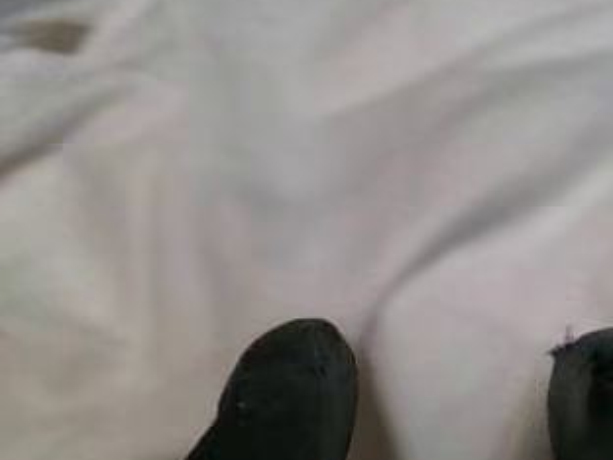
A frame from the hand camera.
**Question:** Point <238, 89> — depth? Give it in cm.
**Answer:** About 18.2 cm.

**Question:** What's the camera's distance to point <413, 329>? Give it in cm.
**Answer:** About 10.9 cm.

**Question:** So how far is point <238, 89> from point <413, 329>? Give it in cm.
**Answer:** About 9.1 cm.

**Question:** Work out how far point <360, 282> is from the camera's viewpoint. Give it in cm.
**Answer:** About 12.0 cm.

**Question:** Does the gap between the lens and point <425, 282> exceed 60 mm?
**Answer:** Yes.

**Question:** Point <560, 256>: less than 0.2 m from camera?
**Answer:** Yes.

